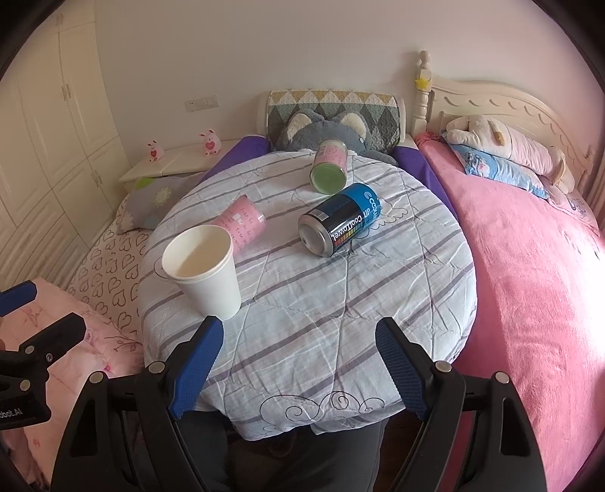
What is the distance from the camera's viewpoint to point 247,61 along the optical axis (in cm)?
93.0

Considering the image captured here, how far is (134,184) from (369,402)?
1702 millimetres

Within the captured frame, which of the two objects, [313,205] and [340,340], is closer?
[340,340]

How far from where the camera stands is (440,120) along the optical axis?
3.028ft

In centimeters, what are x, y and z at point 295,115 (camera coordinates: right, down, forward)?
(-1.3, -66.6, 93.3)

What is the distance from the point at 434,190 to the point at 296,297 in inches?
25.71

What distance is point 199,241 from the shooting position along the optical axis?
226 millimetres

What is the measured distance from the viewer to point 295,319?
0.809 ft

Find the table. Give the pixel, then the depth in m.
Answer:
(340, 302), 0.256 m

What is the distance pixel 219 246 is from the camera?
22.4cm

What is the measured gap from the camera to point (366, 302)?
0.828 feet

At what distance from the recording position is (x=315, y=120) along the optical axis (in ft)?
2.95

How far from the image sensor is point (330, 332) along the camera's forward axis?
233 millimetres

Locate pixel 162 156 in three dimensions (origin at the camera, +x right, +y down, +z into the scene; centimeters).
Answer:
(-96.4, -73.9, 134.4)

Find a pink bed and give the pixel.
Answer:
[529,265]

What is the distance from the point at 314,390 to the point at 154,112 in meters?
1.86

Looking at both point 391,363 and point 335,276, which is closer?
point 391,363

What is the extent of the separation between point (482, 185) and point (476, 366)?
2.335 feet

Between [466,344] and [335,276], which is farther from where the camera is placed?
[466,344]
